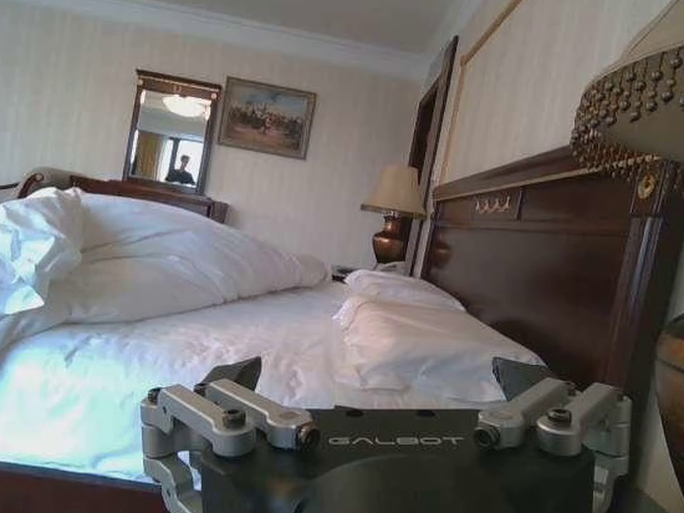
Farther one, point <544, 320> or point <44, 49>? Point <44, 49>.
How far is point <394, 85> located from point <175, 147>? 2.06m.
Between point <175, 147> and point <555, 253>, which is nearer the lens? Point <555, 253>.
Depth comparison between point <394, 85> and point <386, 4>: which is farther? Point <394, 85>.
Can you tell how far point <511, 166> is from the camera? 1.61m.
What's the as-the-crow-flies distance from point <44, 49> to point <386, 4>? 3.05m.
